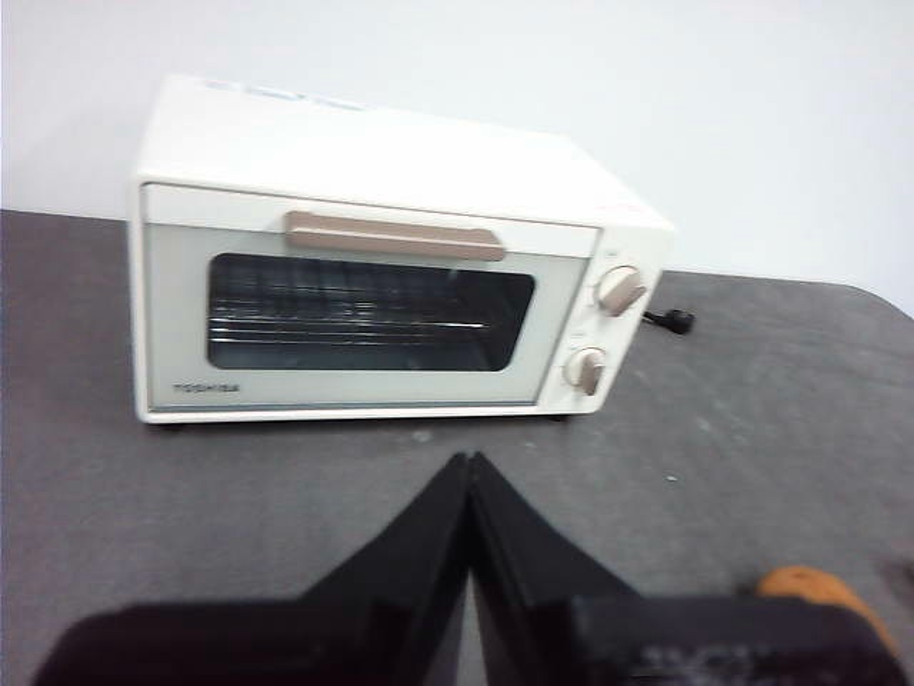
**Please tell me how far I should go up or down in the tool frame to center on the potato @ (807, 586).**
223 millimetres down.

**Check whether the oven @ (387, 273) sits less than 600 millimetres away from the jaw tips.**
Yes.

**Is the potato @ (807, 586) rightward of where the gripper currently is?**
Yes.

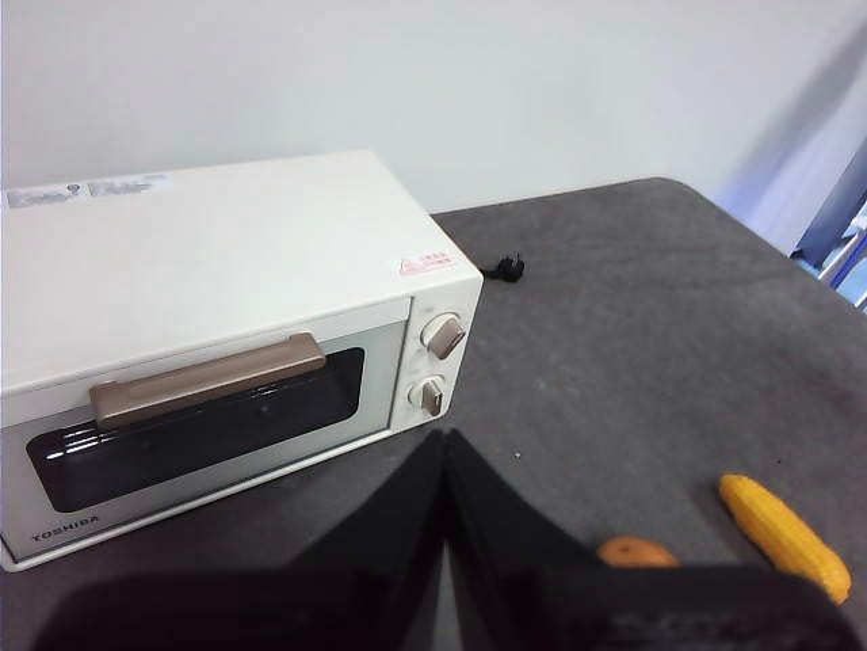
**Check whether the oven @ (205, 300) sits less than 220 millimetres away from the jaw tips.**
No.

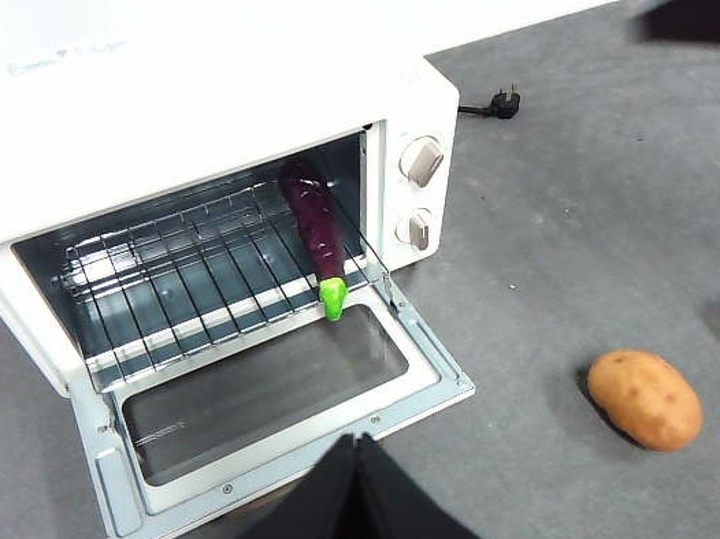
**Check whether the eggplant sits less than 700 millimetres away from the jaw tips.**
Yes.

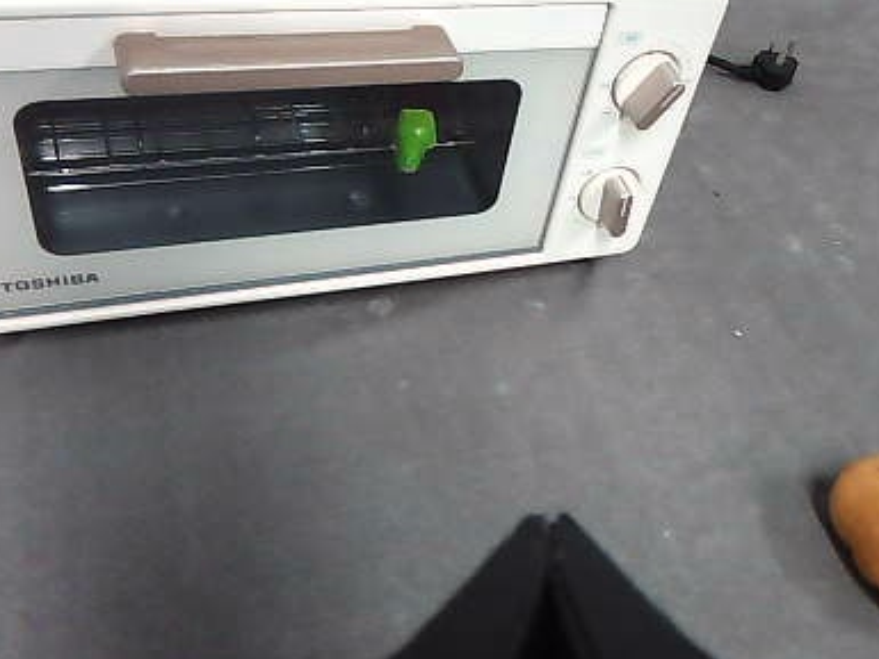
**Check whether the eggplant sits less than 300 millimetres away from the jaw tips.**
No.

